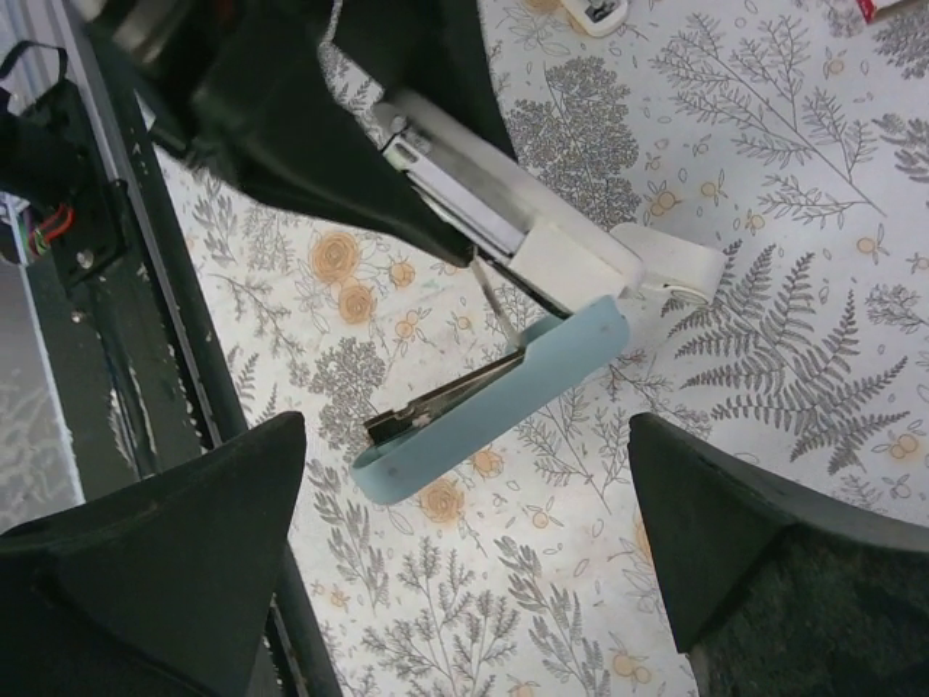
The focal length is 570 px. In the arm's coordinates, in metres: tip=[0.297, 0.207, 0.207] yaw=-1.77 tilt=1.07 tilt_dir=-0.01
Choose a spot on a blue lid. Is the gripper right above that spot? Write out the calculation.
Blue lid: at (495, 392)
Where the gripper would land: (502, 430)
Gap right in the image ≈ -0.001 m
Gap up in the image ≈ 0.012 m
Image right, in the arm's axes = (cos(yaw), sin(yaw)) = (cos(-1.77), sin(-1.77)) = (-0.198, -0.980)
Image up, in the arm's axes = (-sin(yaw), cos(yaw)) = (0.980, -0.198)
Move = gap right * image right + gap up * image up = -0.001 * (-0.198, -0.980) + 0.012 * (0.980, -0.198) = (0.012, -0.001) m
Goal = tip + move = (0.297, 0.207) + (0.012, -0.001) = (0.309, 0.206) m
Distance to move = sqrt(0.012^2 + (-0.001)^2) = 0.012 m
Lined up (within 0.02 m)? 0.012 < 0.02, so yes
